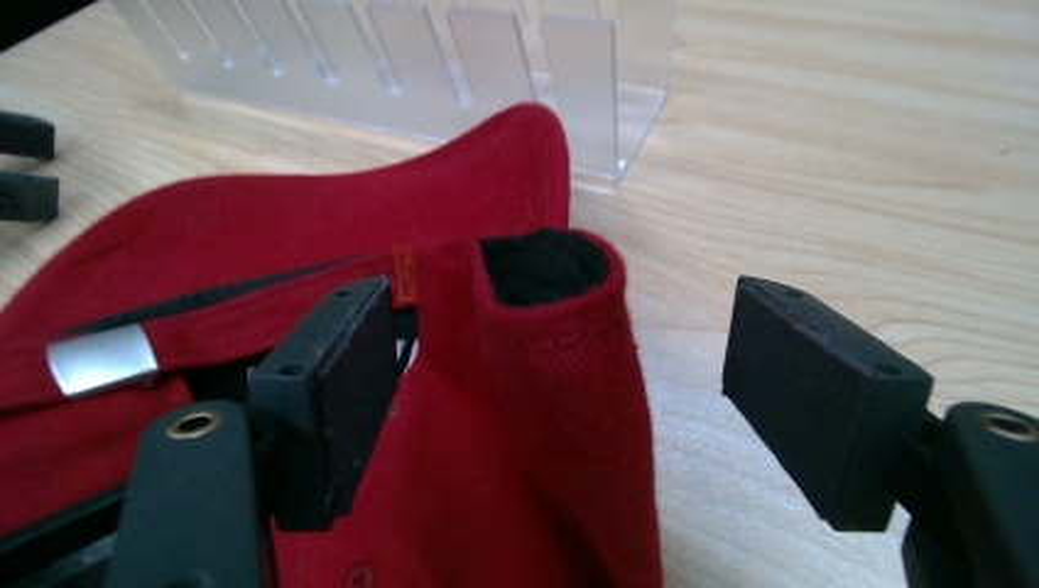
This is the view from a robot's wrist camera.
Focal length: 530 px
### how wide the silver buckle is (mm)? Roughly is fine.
19mm

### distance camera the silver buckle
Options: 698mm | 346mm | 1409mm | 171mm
171mm

